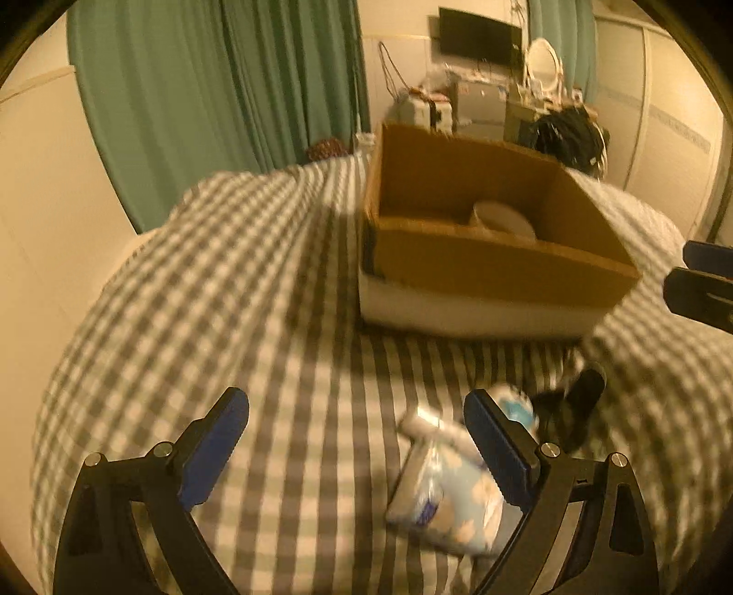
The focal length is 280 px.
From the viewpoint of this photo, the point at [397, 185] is 0.284 m away.
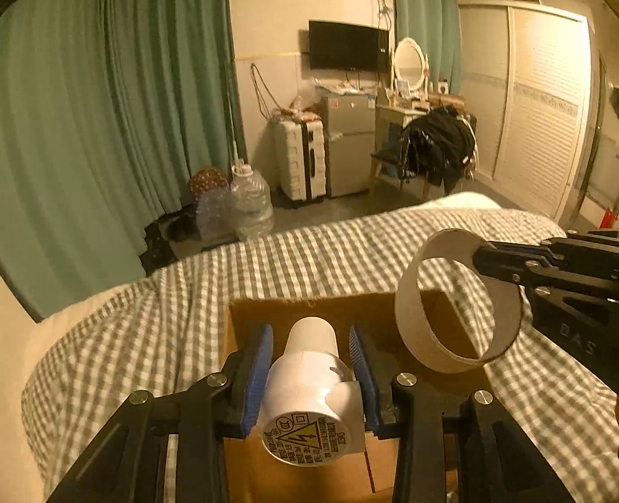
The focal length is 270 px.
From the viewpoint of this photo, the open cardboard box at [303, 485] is 0.174 m away.
